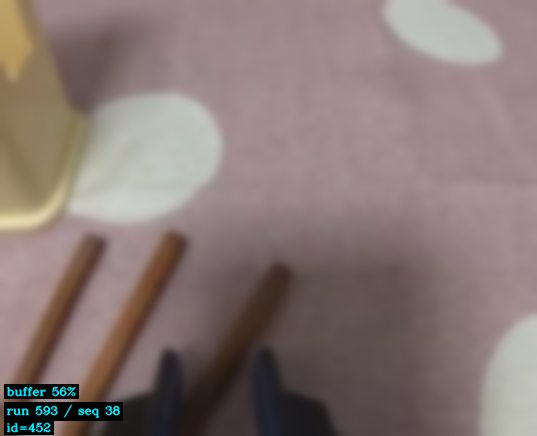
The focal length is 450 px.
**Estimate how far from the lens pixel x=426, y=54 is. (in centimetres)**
21.2

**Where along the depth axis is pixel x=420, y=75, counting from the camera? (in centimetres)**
20.2

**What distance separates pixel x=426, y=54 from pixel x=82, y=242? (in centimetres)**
18.6

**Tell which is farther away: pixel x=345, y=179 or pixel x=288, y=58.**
pixel x=288, y=58

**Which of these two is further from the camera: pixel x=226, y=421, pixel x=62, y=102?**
pixel x=62, y=102

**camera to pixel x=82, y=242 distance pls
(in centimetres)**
14.4

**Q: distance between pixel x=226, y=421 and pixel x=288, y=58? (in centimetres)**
16.2

